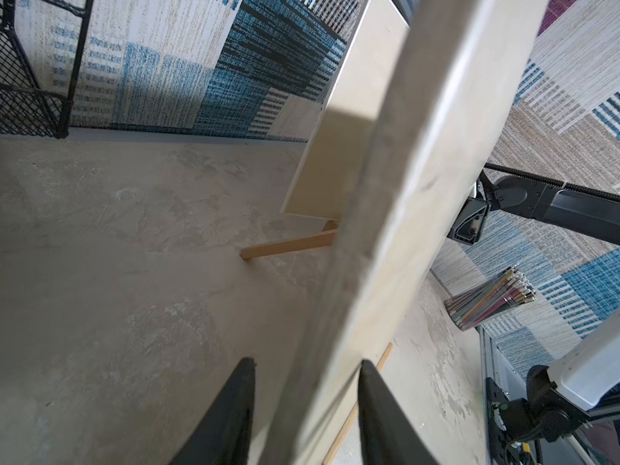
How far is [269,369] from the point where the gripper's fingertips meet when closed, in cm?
23.0

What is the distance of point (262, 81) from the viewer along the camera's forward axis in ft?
1.609

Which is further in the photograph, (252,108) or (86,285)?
(252,108)

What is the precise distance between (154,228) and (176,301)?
0.090m

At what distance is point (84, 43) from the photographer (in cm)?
27.8

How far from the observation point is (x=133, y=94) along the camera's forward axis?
353mm

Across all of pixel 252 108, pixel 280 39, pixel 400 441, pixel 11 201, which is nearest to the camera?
pixel 400 441

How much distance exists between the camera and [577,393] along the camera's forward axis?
0.456 meters

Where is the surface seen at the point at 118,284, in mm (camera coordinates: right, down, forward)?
(-185, 47, 253)

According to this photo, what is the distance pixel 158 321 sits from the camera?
0.257 metres

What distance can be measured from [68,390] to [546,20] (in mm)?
1002

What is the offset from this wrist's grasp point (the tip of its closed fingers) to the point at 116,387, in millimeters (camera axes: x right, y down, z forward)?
(-155, 69, 115)

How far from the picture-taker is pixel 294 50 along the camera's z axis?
0.486m

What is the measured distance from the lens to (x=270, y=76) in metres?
0.494

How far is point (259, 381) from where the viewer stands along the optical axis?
7.9cm

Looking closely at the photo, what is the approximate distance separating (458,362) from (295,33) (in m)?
0.713

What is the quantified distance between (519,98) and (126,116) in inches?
33.64

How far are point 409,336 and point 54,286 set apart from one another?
0.523 m

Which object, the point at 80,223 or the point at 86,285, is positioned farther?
the point at 80,223

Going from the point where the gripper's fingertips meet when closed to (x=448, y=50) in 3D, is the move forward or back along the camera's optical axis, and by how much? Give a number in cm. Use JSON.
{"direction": "back", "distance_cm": 4.9}

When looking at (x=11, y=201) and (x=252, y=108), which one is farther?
(x=252, y=108)

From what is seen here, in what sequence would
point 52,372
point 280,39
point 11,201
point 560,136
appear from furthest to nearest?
point 560,136 → point 280,39 → point 11,201 → point 52,372

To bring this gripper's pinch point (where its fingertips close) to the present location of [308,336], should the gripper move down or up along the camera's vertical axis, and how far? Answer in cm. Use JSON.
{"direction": "up", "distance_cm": 2.1}

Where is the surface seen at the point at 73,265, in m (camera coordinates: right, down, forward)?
(-0.217, 0.028, 0.238)

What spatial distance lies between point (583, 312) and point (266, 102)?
92.6 centimetres

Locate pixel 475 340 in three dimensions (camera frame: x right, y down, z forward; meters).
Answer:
(0.446, 0.273, 0.706)

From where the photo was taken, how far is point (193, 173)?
1.304 feet
